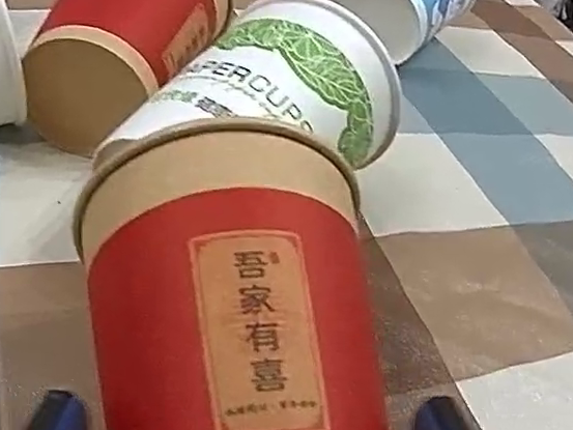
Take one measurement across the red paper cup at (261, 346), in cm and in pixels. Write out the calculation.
Real size ≈ 5.4 cm
Edges: (99, 369), (373, 331)
Apparent size = sqrt((373 - 99)^2 + (369 - 331)^2) = 277 px
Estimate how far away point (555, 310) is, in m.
0.217
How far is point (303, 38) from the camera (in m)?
0.187
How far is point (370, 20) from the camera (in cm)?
31.4
